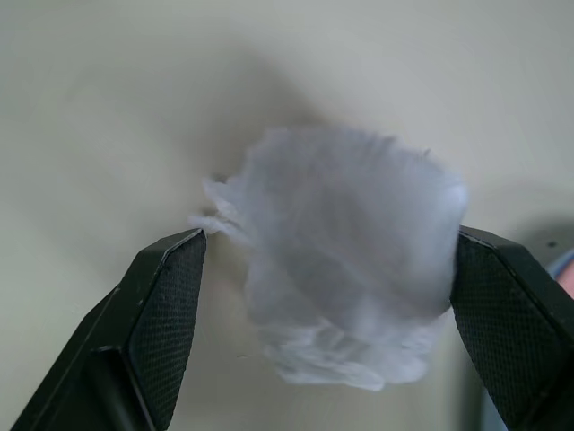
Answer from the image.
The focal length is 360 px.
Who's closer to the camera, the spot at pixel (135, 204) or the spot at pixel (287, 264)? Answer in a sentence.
Of the spot at pixel (135, 204) and the spot at pixel (287, 264), the lower depth value goes to the spot at pixel (287, 264).

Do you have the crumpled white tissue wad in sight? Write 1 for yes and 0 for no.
1

